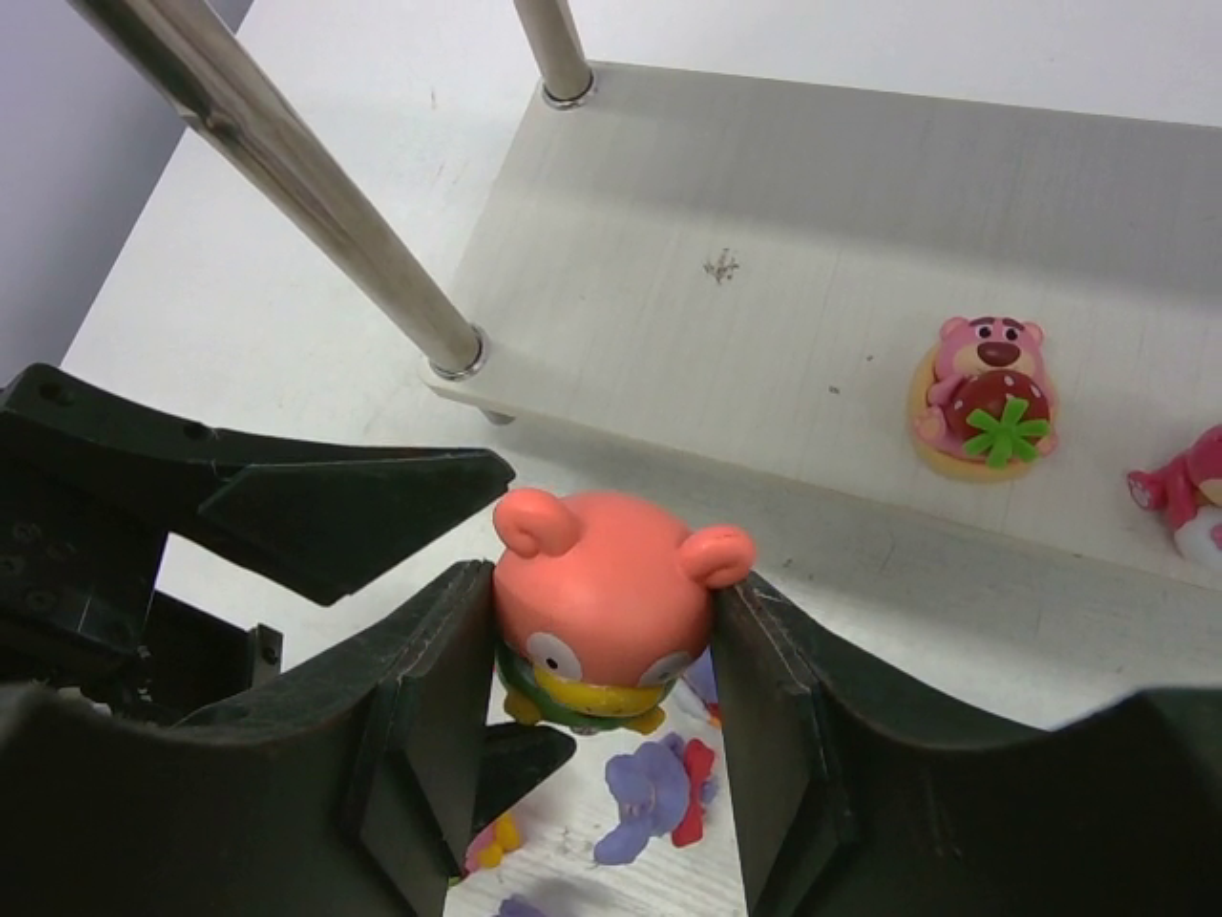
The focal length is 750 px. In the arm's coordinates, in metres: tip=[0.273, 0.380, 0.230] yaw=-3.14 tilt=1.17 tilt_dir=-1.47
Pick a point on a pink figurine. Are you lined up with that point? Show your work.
Pink figurine: at (604, 577)
Where the gripper would land, going straight down: (592, 550)
Error right in the image: about 0.008 m
Error up in the image: about -0.009 m
Image right, in the arm's axes = (cos(yaw), sin(yaw)) = (cos(-3.14), sin(-3.14)) = (-1.000, -0.002)
Image up, in the arm's axes = (-sin(yaw), cos(yaw)) = (0.002, -1.000)
Move = error right * image right + error up * image up = 0.008 * (-1.000, -0.002) + (-0.009) * (0.002, -1.000) = (-0.008, 0.009) m
Target = tip + move = (0.273, 0.380) + (-0.008, 0.009) = (0.265, 0.389) m
Length of the move = sqrt((-0.008)^2 + 0.009^2) = 0.012 m
Lined up (within 0.02 m)? 0.012 < 0.02, so yes
